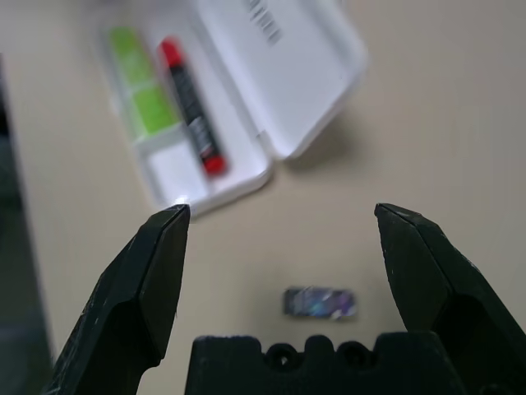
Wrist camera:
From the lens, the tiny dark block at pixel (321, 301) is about 20.3 centimeters away.
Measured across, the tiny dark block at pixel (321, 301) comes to 1.9 centimeters.
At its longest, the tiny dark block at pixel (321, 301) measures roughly 4.7 centimeters.
